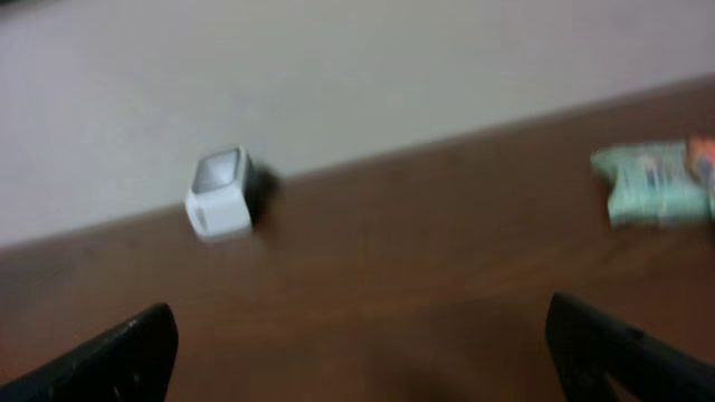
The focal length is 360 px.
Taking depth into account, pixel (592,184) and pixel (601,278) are 146mm apart.
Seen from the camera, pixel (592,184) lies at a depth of 395mm.
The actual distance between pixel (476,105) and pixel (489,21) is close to 120mm.
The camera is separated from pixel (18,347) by 420mm.
